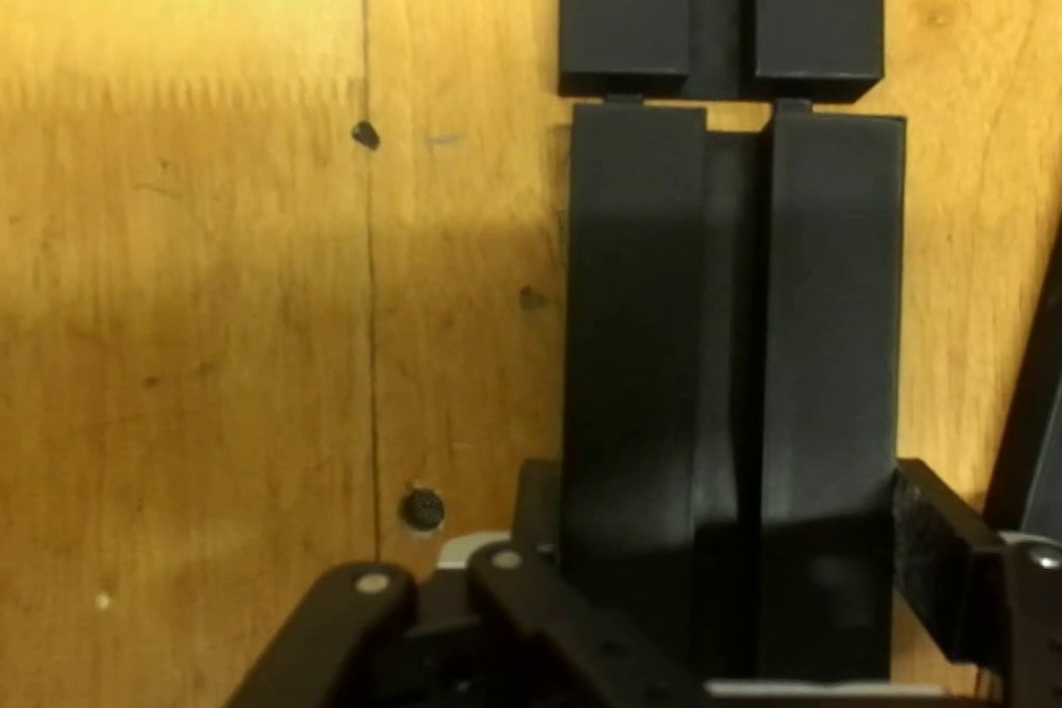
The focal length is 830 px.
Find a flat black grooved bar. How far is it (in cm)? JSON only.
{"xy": [834, 314], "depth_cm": 15.6}
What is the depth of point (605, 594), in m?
0.153
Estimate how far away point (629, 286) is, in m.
0.155
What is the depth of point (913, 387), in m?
0.176
